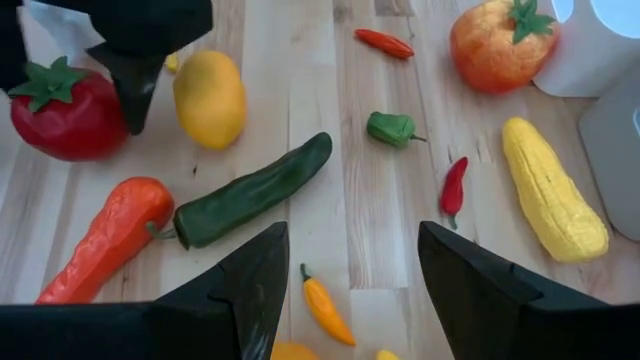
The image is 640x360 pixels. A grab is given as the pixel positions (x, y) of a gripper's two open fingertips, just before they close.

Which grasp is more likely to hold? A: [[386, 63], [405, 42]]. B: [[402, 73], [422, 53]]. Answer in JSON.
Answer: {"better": "A", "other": "slips"}

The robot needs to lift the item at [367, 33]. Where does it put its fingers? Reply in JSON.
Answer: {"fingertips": [[374, 62], [392, 30]]}

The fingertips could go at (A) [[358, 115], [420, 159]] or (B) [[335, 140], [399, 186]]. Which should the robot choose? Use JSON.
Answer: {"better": "A", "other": "misses"}

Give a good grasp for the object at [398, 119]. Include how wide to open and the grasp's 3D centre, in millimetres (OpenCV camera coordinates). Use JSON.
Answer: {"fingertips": [[378, 102], [404, 164]], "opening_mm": 62, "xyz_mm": [57, -42, 278]}

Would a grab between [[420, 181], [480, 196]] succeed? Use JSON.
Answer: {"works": true}

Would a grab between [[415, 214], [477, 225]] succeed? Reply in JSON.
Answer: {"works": false, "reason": "slips"}

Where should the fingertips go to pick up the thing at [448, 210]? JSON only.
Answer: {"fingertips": [[431, 177], [472, 192]]}

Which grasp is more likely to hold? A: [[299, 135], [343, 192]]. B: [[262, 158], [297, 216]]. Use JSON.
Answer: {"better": "B", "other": "off_balance"}

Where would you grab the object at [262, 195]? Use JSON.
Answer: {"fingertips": [[246, 168], [280, 225]]}

